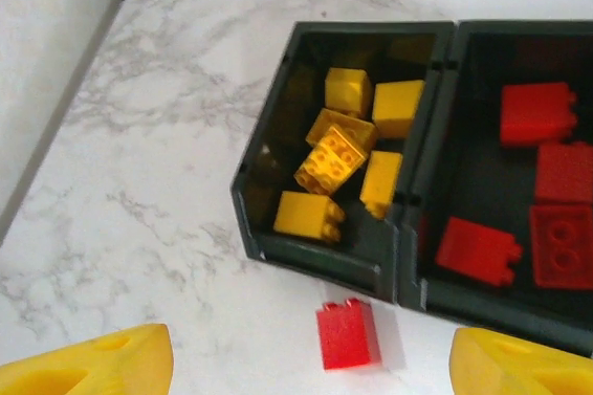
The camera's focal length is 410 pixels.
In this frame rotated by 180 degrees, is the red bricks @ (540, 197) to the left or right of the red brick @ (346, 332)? left
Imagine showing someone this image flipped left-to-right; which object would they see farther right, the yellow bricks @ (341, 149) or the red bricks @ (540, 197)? the yellow bricks
